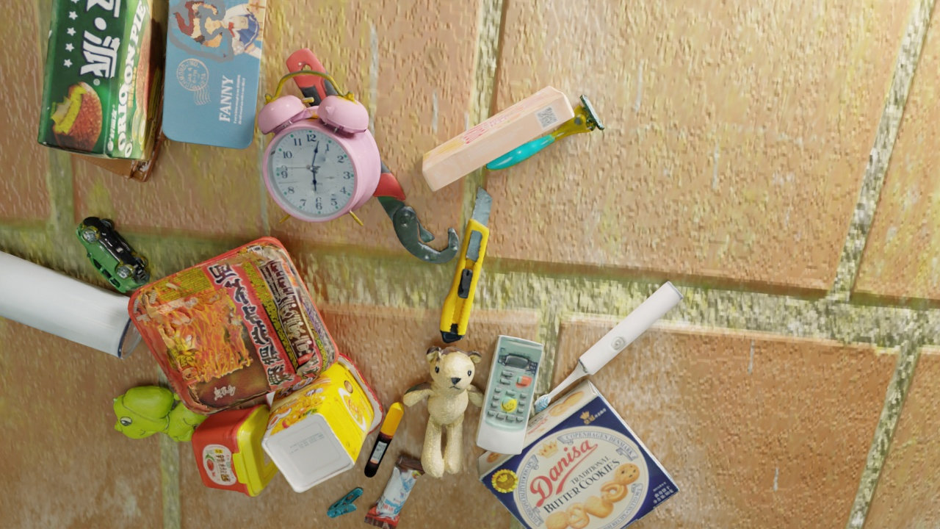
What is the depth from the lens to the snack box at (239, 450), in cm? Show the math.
Edges: (254, 406), (253, 496)
Physical size parallel to the image plane ≈ 10.6 cm
Size in pixels = sqrt((254 - 253)^2 + (496 - 406)^2) = 90 px
Focal length ≈ 670 px
Distance from the camera = focal length * physical size / size in pixels = 670 * 10.6 / 90 = 78.9 cm
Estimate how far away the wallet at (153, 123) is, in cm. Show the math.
Edges: (160, 68), (76, 156)
Physical size parallel to the image plane ≈ 12.5 cm
Size in pixels = sqrt((160 - 76)^2 + (156 - 68)^2) = 122 px
Distance from the camera = focal length * physical size / size in pixels = 670 * 12.5 / 122 = 68.6 cm
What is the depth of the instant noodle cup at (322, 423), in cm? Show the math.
Edges: (272, 462), (372, 391)
Physical size parallel to the image plane ≈ 13.8 cm
Size in pixels = sqrt((372 - 272)^2 + (462 - 391)^2) = 123 px
Distance from the camera = focal length * physical size / size in pixels = 670 * 13.8 / 123 = 75.2 cm
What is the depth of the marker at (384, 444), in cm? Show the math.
Edges: (399, 402), (367, 477)
Physical size parallel to the image plane ≈ 9.9 cm
Size in pixels = sqrt((399 - 367)^2 + (477 - 402)^2) = 82 px
Distance from the camera = focal length * physical size / size in pixels = 670 * 9.9 / 82 = 80.9 cm
